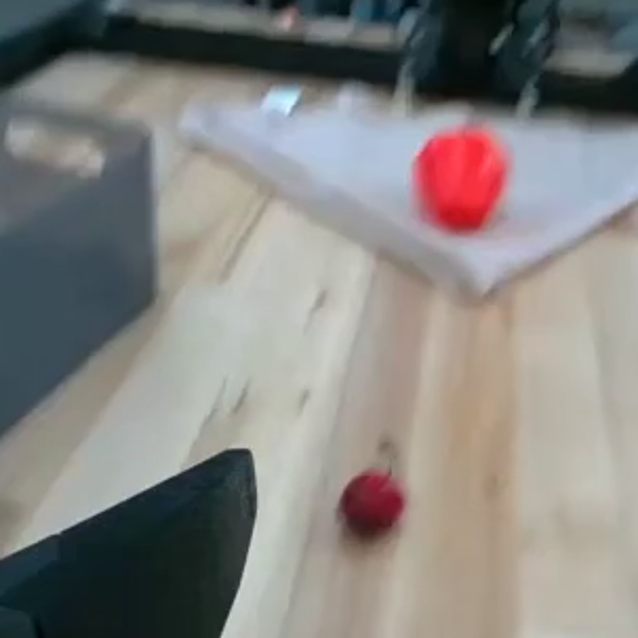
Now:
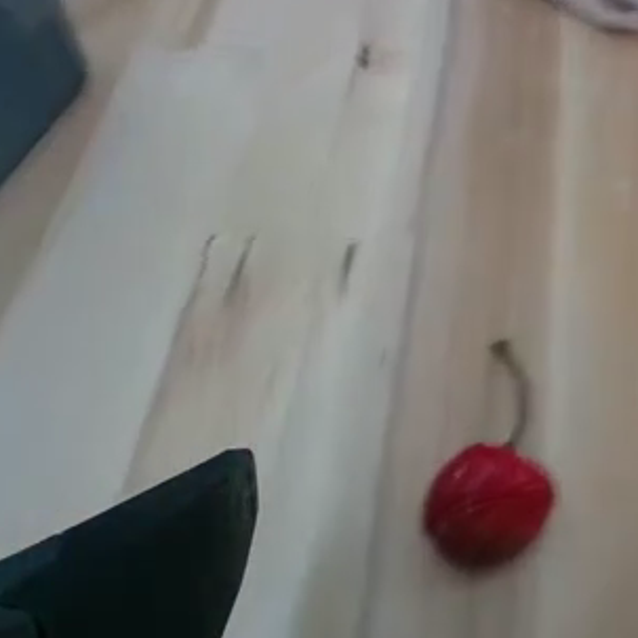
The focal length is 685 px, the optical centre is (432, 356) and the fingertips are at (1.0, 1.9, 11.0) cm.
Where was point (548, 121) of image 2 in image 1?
[420, 340]
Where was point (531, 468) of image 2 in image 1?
[398, 486]
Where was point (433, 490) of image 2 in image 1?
[345, 495]
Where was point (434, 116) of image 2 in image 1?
[357, 334]
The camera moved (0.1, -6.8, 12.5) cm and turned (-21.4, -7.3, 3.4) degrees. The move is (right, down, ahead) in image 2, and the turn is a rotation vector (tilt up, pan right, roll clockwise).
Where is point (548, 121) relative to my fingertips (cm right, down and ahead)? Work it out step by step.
Same point in image 1: (420, 340)
Lens distortion: small
With the camera's turn undone = (420, 340) rotated by (21.4, 7.3, -3.4) degrees = (502, 66)
Disparity in y = 66 - 121 = -55 px
Pixels from centre = 66 - 356 = -290 px
Depth = (focal length * move down - pixels from centre * move ahead) / disparity = (685 * (-6.8) - (-290) * 12.5) / (-55) = (-4658 - (-3625)) / (-55) = -1033 / (-55) = 18.8 cm
Right of the camera = (x - centre x) * depth / focal length = (548 - 432) * 18.8 / 685 = 3.2 cm
Down from the camera = (y - centre y) * depth / focal length = (121 - 356) * 18.8 / 685 = -6.4 cm
From the fingertips = (right, down, depth) - fingertips = (3.2, -6.4, 18.8) - (1.0, 1.9, 11.0) = (2.2, -8.3, 7.8) cm
Between the fingers? no
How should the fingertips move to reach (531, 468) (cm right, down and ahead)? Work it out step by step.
Same point in image 1: (398, 486)
Lens distortion: small
With the camera's turn undone = (398, 486) rotated by (21.4, 7.3, -3.4) degrees = (486, 226)
Disparity in y = 226 - 468 = -242 px
Pixels from centre = 226 - 356 = -130 px
Depth = (focal length * move down - pixels from centre * move ahead) / disparity = (685 * (-6.8) - (-130) * 12.5) / (-242) = (-4658 - (-1625)) / (-242) = -3033 / (-242) = 12.5 cm
Right of the camera = (x - centre x) * depth / focal length = (531 - 432) * 12.5 / 685 = 1.8 cm
Down from the camera = (y - centre y) * depth / focal length = (468 - 356) * 12.5 / 685 = 2.0 cm
From the fingertips = (right, down, depth) - fingertips = (1.8, 2.0, 12.5) - (1.0, 1.9, 11.0) = (0.8, 0.1, 1.5) cm
Between the fingers? maybe
